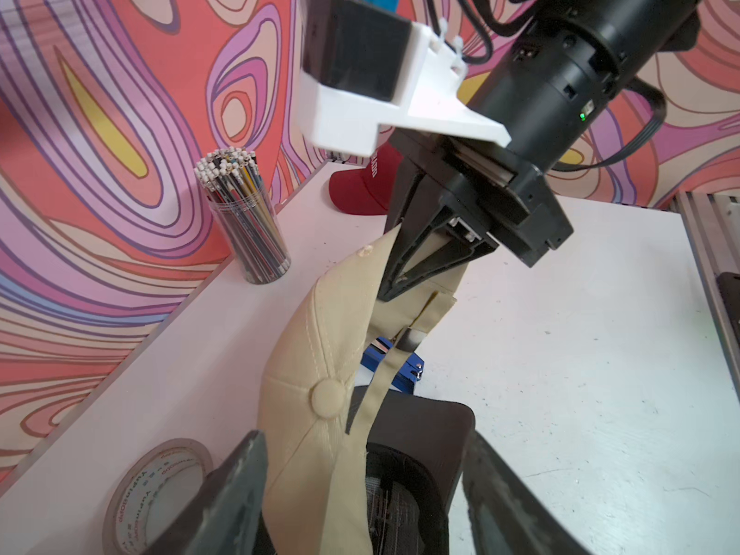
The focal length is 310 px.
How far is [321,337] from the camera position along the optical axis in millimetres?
145

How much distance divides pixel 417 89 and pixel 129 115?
1.513ft

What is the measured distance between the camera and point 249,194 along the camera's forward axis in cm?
42.0

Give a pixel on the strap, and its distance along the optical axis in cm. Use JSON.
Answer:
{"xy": [376, 390], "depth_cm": 24.3}

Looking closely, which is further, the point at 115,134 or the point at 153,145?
the point at 153,145

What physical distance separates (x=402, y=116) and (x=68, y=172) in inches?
17.60

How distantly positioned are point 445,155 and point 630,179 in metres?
0.630

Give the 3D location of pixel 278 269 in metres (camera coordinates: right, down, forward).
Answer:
(-0.154, -0.012, 0.518)

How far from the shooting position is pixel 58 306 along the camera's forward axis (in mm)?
379

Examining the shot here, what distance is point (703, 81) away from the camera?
0.477 meters

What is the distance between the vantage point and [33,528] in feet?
1.039

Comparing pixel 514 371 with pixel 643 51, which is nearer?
pixel 643 51

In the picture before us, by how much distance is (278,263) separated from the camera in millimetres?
512

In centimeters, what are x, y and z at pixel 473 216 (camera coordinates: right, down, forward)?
(5.8, -3.2, 17.7)

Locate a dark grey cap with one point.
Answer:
(424, 433)

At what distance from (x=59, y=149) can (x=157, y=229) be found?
0.145 metres

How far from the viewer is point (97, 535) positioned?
309mm

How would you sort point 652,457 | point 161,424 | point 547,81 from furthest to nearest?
point 161,424 > point 652,457 > point 547,81

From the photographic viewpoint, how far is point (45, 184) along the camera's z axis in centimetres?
34.4

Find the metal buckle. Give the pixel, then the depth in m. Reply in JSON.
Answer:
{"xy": [410, 340], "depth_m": 0.239}
